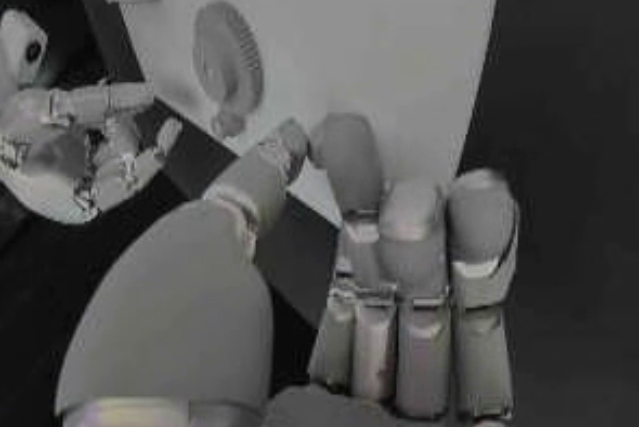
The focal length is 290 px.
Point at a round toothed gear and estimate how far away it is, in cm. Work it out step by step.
Position in the image: (226, 53)
Edges: (212, 2), (244, 128)
Apparent size = sqrt((244 - 212)**2 + (128 - 2)**2) = 130 px
Physical size ~ 7.6 cm
Distance from the camera = focal length * physical size / apparent size = 290 * 7.6 / 130 = 17.0 cm
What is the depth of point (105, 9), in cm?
34.7
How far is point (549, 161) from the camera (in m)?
0.085
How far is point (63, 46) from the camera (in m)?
0.945
